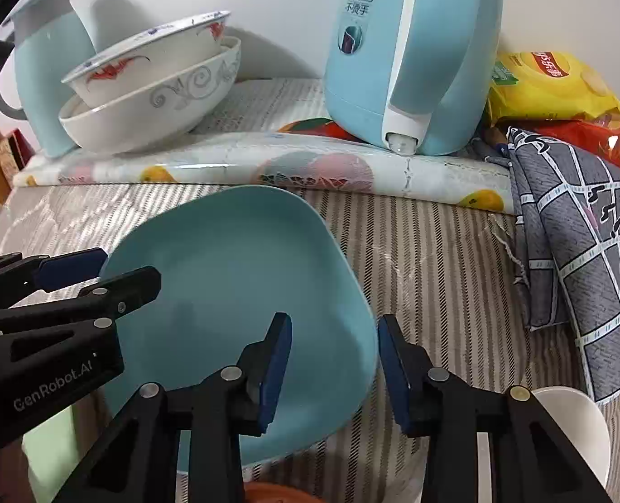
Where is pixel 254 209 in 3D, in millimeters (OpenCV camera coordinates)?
(-33, -24, 161)

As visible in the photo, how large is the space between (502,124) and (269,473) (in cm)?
32.2

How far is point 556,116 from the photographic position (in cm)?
16.5

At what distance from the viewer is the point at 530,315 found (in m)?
0.134

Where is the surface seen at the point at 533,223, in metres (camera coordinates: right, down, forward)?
(0.140, -0.018, 0.134)

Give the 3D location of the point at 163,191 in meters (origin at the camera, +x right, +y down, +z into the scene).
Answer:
(-0.119, -0.048, 0.199)

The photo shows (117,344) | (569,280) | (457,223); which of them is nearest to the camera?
(117,344)

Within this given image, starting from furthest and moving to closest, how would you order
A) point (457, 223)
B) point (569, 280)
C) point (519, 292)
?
point (457, 223) → point (519, 292) → point (569, 280)

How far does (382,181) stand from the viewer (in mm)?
172

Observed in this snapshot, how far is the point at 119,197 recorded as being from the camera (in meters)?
0.200

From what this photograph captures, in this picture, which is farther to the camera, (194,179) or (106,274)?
(194,179)

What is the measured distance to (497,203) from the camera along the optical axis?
16.6cm

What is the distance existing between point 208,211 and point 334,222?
0.262 feet

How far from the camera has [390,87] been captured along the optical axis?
0.153 m

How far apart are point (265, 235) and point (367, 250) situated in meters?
0.063

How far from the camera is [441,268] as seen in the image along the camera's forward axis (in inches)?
6.37

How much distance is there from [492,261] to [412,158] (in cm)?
9.0

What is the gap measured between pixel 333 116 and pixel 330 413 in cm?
22.3

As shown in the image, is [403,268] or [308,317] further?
[403,268]

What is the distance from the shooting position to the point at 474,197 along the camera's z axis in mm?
167

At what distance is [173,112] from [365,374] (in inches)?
8.47

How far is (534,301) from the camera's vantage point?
0.132m

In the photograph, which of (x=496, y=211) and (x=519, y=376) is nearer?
(x=519, y=376)
